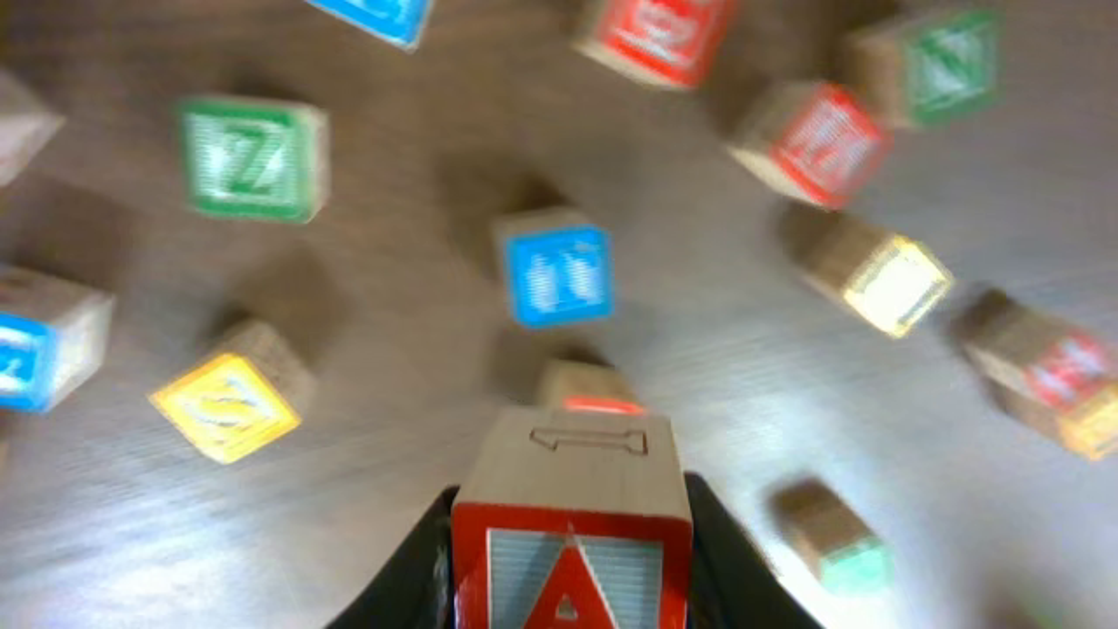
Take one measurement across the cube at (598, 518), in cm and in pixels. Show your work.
Actual size ≈ 3.0 cm
Opposite edges: (453, 518), (690, 518)
Size in the image = 690 − 453 = 237 px
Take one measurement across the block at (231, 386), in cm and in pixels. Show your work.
Actual size ≈ 3.3 cm
Opposite edges: (206, 357), (275, 438)
Size in the image = √((275 − 206)² + (438 − 357)²) = 106 px
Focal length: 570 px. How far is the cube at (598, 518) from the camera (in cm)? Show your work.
Depth = focal length × actual size / size in the image = 570 × 3.0 / 237 = 7.2 cm
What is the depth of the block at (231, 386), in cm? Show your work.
Depth = focal length × actual size / size in the image = 570 × 3.3 / 106 = 17.7 cm
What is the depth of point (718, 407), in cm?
25.1
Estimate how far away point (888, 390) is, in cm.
26.5
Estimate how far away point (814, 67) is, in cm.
20.1
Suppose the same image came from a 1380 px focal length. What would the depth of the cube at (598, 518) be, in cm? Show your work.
Depth = focal length × actual size / size in the image = 1380 × 3.0 / 237 = 17.5 cm
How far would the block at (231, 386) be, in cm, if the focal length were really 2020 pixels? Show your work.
Depth = focal length × actual size / size in the image = 2020 × 3.3 / 106 = 62.9 cm
